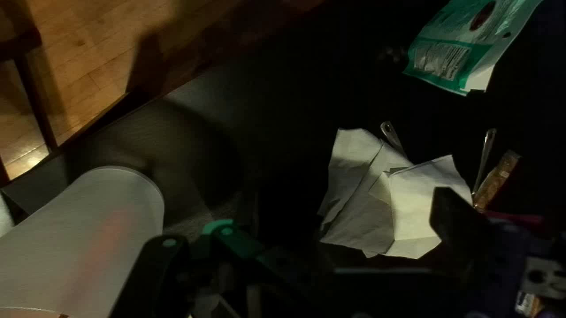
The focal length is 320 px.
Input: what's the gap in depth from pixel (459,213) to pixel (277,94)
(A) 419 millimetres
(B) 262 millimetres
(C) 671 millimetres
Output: (A)
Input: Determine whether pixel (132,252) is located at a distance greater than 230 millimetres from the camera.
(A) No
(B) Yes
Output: (B)
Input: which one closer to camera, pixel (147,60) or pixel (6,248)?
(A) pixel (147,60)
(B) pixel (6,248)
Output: (B)
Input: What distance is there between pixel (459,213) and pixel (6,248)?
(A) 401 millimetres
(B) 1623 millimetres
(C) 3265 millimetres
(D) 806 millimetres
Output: (A)
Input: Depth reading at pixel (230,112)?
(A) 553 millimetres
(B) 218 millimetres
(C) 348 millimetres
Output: (A)
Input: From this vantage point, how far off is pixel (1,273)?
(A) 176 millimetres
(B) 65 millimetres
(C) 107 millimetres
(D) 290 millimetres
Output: (D)
